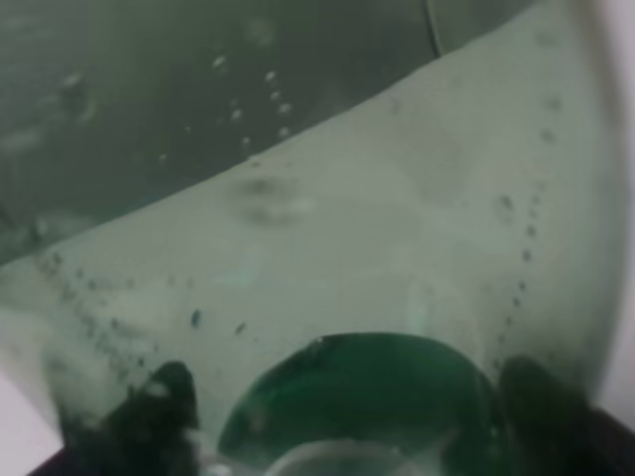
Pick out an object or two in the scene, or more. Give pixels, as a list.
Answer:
- bottle (326,259)

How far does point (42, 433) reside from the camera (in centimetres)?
24.1

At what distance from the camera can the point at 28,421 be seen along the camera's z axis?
0.248 meters

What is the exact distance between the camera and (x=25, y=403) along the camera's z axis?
257 mm
